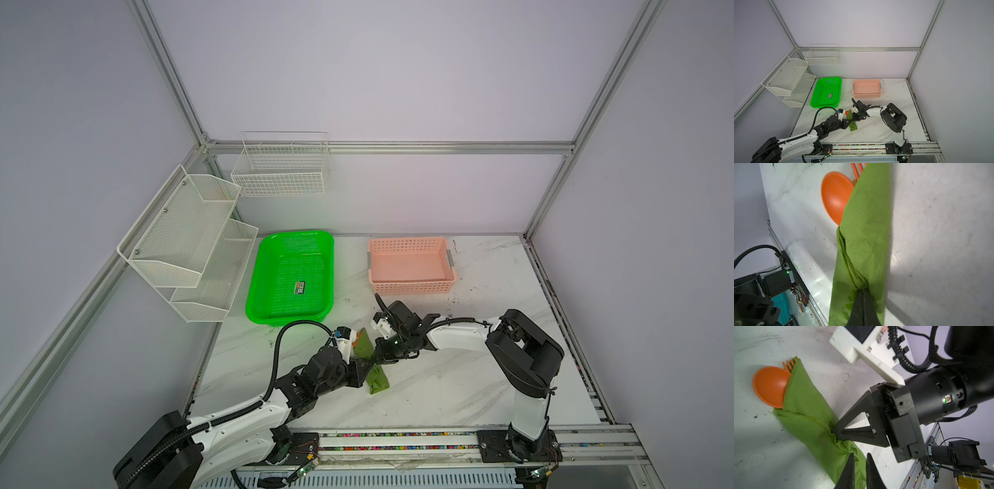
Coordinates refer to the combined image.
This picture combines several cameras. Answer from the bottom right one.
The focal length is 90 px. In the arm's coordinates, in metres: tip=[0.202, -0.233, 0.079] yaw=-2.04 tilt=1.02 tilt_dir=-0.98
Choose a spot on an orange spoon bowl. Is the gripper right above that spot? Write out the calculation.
Orange spoon bowl: at (770, 386)
Where the gripper would land: (839, 455)
Error right in the image ≈ -0.090 m
Error up in the image ≈ 0.070 m
Image right, in the arm's axes = (cos(yaw), sin(yaw)) = (cos(-2.04), sin(-2.04)) = (-0.452, -0.892)
Image up, in the arm's axes = (-sin(yaw), cos(yaw)) = (0.892, -0.452)
Move = error right * image right + error up * image up = -0.090 * (-0.452, -0.892) + 0.070 * (0.892, -0.452) = (0.103, 0.049) m
Goal = tip + move = (0.202, -0.233) + (0.103, 0.049) = (0.305, -0.184) m
Length of the move = sqrt(0.103^2 + 0.049^2) = 0.114 m
Lined up (within 0.02 m)? 0.114 >= 0.02, so no
